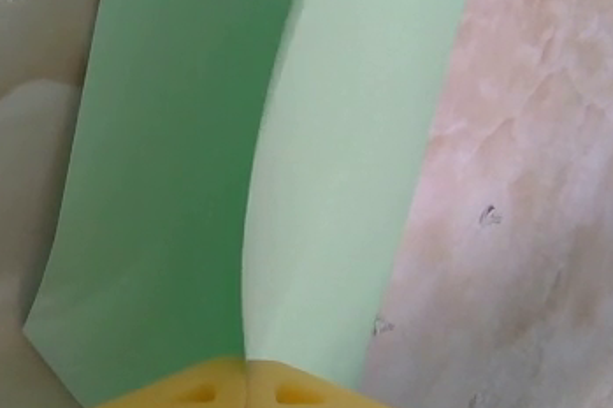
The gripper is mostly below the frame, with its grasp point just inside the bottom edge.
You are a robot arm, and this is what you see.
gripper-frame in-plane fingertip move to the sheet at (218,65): left 0.5 cm, then up 3.4 cm
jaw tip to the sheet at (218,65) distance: 5.0 cm
